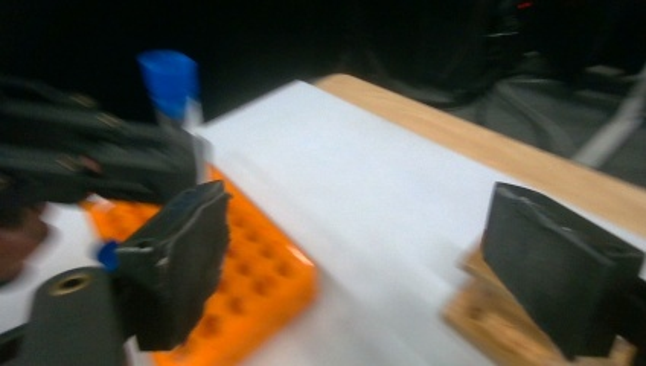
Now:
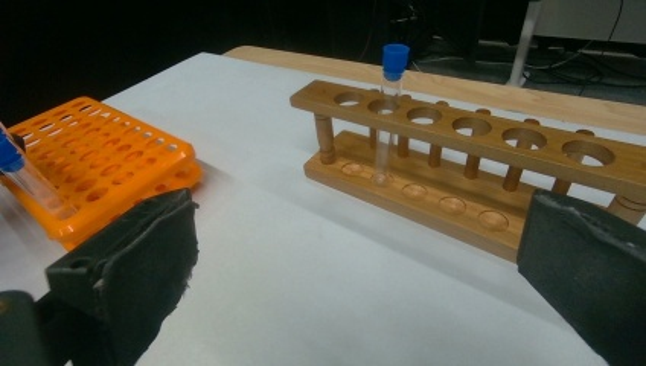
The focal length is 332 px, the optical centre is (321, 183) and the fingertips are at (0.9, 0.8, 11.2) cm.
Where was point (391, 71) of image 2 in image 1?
out of view
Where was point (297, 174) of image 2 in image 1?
[431, 314]
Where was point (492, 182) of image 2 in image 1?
out of view
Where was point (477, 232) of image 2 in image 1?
out of view
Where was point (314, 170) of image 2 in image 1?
[457, 322]
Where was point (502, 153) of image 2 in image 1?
out of view
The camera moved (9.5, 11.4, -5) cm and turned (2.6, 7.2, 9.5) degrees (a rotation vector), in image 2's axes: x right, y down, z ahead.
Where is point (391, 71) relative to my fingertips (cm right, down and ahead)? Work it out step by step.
In image 1: out of view, so can't triangulate
Depth by eye ≈ 21.1 cm
Right of the camera = (x - centre x) * depth / focal length = (391 - 321) * 21.1 / 332 = 4.4 cm
Down from the camera = (y - centre y) * depth / focal length = (71 - 183) * 21.1 / 332 = -7.1 cm
Offset = (right, down, depth) - fingertips = (4.4, -7.1, 21.1) - (0.9, 0.8, 11.2) = (3.5, -7.9, 9.9) cm
Between the fingers? no
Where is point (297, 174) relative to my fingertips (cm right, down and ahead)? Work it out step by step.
In image 1: (431, 314)
Lens distortion: small
With the camera's turn undone = (431, 314) rotated by (-2.6, -7.2, -9.5) degrees = (409, 310)
Shift in y = 310 - 174 = 136 px
Pixels from centre = 310 - 183 = 127 px
Depth = (focal length * move down - pixels from centre * move ahead) / shift = (332 * 11.4 - 127 * (-5)) / 136 = (3784.8 - (-635)) / 136 = 4419.8 / 136 = 32.5 cm
Right of the camera = (x - centre x) * depth / focal length = (297 - 321) * 32.5 / 332 = -2.3 cm
Down from the camera = (y - centre y) * depth / focal length = (174 - 183) * 32.5 / 332 = -0.9 cm
Offset = (right, down, depth) - fingertips = (-2.3, -0.9, 32.5) - (0.9, 0.8, 11.2) = (-3.2, -1.7, 21.3) cm
Between the fingers? no
